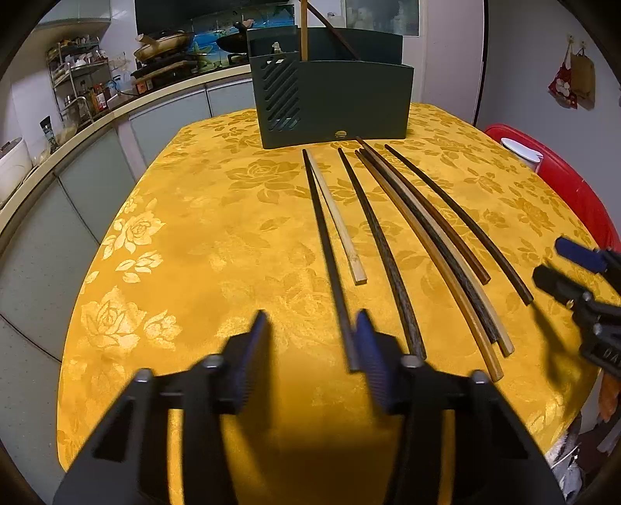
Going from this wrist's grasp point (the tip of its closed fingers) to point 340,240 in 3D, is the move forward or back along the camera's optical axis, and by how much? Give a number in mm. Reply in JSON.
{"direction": "forward", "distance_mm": 40}

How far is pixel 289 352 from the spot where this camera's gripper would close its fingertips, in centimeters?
2.1

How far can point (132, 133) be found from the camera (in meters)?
0.718

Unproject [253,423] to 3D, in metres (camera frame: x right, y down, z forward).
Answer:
(-0.027, 0.080, 0.094)

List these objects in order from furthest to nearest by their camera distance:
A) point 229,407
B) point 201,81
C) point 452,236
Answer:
point 201,81 > point 452,236 > point 229,407

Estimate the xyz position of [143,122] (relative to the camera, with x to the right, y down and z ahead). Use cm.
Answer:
(-69.9, -57.1, 70.7)

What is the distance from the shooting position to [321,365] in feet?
0.373

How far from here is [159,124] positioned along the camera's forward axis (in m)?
0.739

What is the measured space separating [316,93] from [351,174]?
0.395 ft

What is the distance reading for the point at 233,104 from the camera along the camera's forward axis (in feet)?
2.578

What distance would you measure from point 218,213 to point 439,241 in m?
0.185

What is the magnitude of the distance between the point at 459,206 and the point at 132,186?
3.949 feet

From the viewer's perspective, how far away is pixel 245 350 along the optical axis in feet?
0.288

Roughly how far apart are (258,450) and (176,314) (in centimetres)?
9.8

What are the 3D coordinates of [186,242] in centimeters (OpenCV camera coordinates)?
(-10.2, -1.3, 18.0)

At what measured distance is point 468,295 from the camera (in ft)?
0.419

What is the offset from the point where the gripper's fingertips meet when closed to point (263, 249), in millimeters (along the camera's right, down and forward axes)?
(-33, -41, 39)

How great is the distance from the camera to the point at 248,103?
799mm

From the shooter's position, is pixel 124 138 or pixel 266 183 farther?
pixel 124 138

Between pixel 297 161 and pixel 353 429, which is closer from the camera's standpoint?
pixel 353 429

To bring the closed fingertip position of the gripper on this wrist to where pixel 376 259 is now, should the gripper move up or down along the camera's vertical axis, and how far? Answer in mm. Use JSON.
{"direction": "up", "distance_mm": 34}

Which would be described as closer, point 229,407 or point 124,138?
point 229,407

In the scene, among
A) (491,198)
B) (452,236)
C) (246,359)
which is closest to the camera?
(246,359)

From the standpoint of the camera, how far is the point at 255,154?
0.281 metres

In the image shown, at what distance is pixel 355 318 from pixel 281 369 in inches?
1.93

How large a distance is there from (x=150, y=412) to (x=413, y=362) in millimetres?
90

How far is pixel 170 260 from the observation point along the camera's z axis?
6.59 inches
